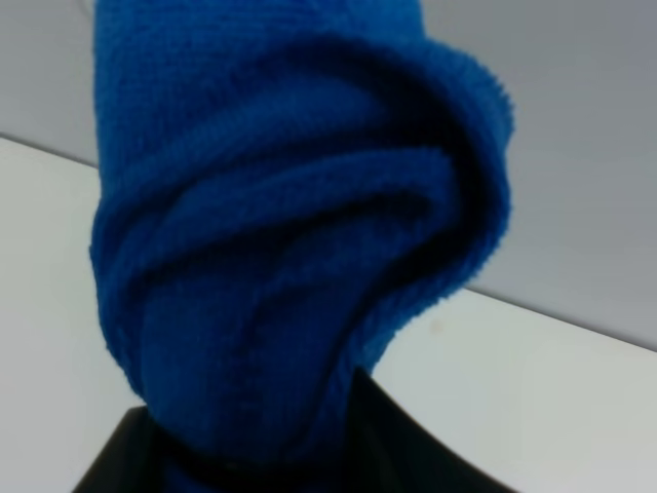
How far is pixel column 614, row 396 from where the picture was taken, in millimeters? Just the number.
418
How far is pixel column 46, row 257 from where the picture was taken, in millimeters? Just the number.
550
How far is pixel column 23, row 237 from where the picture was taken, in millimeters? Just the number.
563
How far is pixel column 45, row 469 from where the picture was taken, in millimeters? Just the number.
466
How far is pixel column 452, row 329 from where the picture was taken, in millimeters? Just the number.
454
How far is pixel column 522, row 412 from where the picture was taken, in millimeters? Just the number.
427
